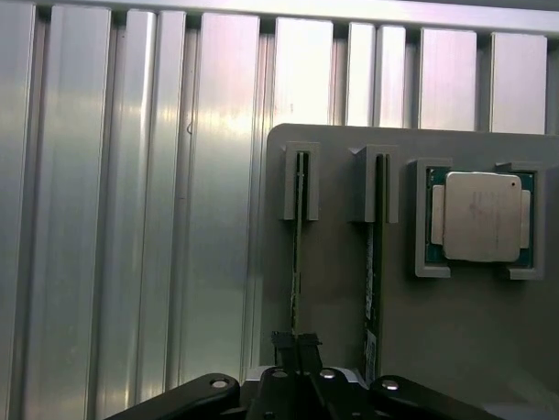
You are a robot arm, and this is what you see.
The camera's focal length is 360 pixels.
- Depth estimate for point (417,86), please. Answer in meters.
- around 0.197 meters
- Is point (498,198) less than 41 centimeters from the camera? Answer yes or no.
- yes
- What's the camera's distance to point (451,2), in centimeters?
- around 19.9 centimeters
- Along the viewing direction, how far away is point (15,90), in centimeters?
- around 18.7 centimeters
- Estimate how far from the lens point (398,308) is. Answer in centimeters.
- around 18.3 centimeters
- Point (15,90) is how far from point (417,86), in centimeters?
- around 21.5 centimeters
